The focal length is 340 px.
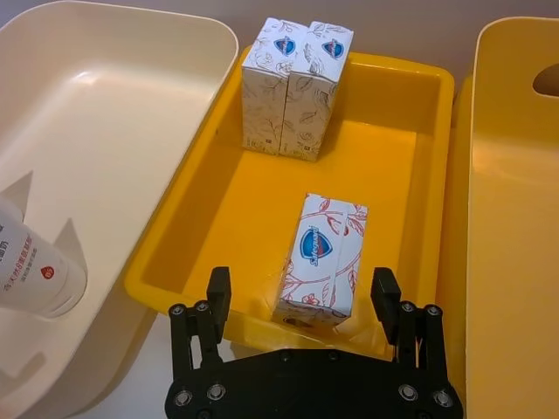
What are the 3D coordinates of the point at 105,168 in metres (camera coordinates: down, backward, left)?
(-0.040, -0.339, 0.174)

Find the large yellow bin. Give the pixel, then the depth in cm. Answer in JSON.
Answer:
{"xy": [515, 219], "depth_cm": 28.8}

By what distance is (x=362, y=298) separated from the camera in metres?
0.26

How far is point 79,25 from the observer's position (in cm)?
36.2

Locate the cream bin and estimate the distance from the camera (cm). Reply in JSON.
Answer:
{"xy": [113, 113], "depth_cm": 37.3}

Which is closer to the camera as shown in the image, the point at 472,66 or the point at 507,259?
the point at 472,66

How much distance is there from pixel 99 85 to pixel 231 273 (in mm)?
285

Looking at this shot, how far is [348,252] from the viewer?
0.572 ft

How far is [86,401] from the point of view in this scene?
22.5cm

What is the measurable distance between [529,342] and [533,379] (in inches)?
0.96

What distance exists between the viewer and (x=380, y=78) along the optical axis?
29.4 centimetres

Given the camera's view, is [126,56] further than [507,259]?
Yes

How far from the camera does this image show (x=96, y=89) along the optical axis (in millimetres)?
391

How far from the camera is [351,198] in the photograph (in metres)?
0.30

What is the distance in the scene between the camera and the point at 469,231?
0.16 m

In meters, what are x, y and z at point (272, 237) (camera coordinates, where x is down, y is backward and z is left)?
(0.024, -0.290, 0.007)

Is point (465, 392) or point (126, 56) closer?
point (465, 392)

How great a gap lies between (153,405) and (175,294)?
3.90 inches

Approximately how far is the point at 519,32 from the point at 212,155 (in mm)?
235

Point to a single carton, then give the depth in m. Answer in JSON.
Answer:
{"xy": [322, 253], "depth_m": 0.172}

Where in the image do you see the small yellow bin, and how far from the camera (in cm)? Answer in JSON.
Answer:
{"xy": [396, 149], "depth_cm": 32.5}
